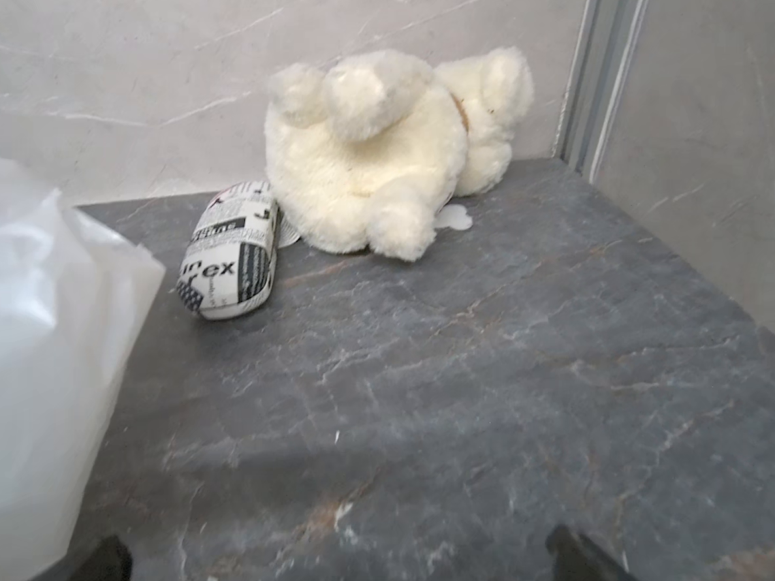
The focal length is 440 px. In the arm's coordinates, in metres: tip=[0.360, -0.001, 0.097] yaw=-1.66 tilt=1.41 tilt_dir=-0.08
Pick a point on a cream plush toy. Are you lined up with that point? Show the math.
Cream plush toy: at (371, 157)
Where the gripper would land, going straight down: below the image
Offset right in the image ≈ 0.016 m
Offset up in the image ≈ 0.259 m
Image right, in the arm's axes = (cos(yaw), sin(yaw)) = (cos(-1.66), sin(-1.66)) = (-0.089, -0.996)
Image up, in the arm's axes = (-sin(yaw), cos(yaw)) = (0.996, -0.089)
Move = offset right × image right + offset up × image up = 0.016 × (-0.089, -0.996) + 0.259 × (0.996, -0.089) = (0.257, -0.039) m
Target = tip + move = (0.360, -0.001) + (0.257, -0.039) = (0.617, -0.040) m
Distance to move = √(0.257² + (-0.039)²) = 0.260 m
Lined up (within 0.02 m)? 0.260 ≥ 0.02, so no
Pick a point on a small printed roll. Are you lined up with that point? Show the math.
Small printed roll: at (228, 260)
Where the gripper would land, going straight down: below the image
Offset right in the image ≈ -0.080 m
Offset up in the image ≈ 0.195 m
Image right, in the arm's axes = (cos(yaw), sin(yaw)) = (cos(-1.66), sin(-1.66)) = (-0.089, -0.996)
Image up, in the arm's axes = (-sin(yaw), cos(yaw)) = (0.996, -0.089)
Move = offset right × image right + offset up × image up = -0.080 × (-0.089, -0.996) + 0.195 × (0.996, -0.089) = (0.201, 0.062) m
Target = tip + move = (0.360, -0.001) + (0.201, 0.062) = (0.561, 0.061) m
Distance to move = √(0.201² + 0.062²) = 0.210 m
Lined up (within 0.02 m)? 0.210 ≥ 0.02, so no
